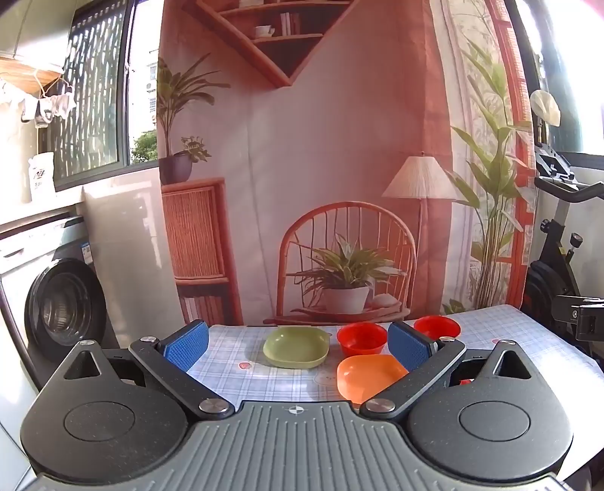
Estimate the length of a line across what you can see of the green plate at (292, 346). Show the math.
Real span ≈ 15.1 cm
Opposite edges: (264, 345), (328, 348)
Apparent span = √((328 - 264)² + (348 - 345)²) = 64 px
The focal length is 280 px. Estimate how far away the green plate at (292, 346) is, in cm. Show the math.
Distance = focal length · real span / apparent span = 280 · 15.1 / 64 = 66.1 cm
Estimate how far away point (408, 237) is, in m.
0.798
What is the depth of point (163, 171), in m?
0.753
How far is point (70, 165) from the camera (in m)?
1.362
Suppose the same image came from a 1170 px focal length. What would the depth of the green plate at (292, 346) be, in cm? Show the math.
Distance = focal length · real span / apparent span = 1170 · 15.1 / 64 = 276.0 cm
